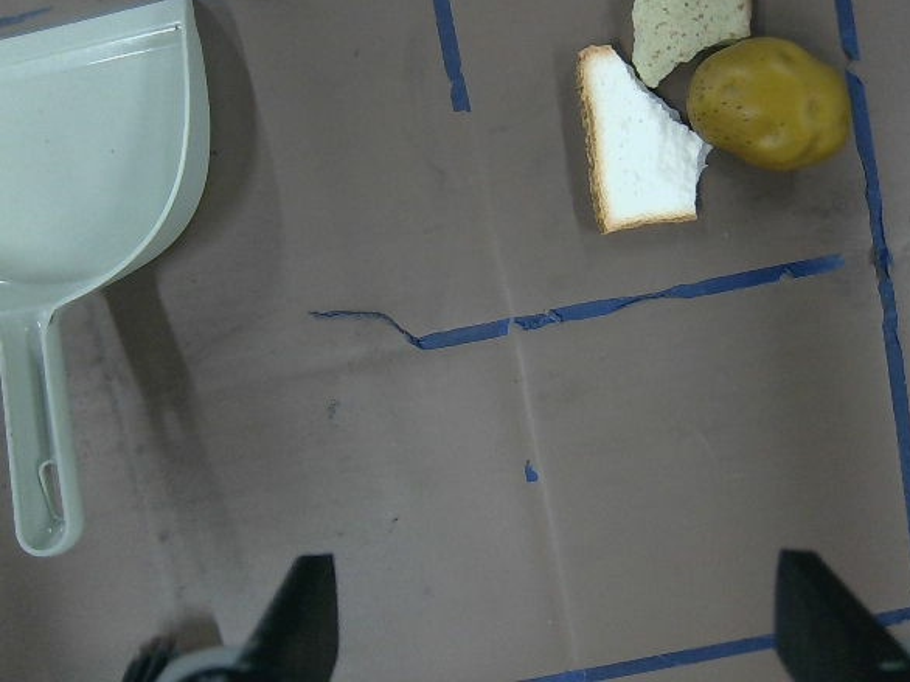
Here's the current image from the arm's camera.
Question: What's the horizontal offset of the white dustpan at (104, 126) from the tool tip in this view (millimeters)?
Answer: Roughly 254 millimetres left for the white dustpan at (104, 126).

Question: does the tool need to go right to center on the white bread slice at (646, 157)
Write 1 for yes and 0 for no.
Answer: 1

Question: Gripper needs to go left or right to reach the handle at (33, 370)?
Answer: The answer is left.

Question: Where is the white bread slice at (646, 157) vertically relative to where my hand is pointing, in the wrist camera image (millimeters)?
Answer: 117 millimetres up in the wrist view.

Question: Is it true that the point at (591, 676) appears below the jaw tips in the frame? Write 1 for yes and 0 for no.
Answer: 1.

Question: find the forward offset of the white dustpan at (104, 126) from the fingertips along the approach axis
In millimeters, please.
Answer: About 295 millimetres along the axis.

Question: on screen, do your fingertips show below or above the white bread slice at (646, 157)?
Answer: In the image, the fingertips are below the white bread slice at (646, 157).

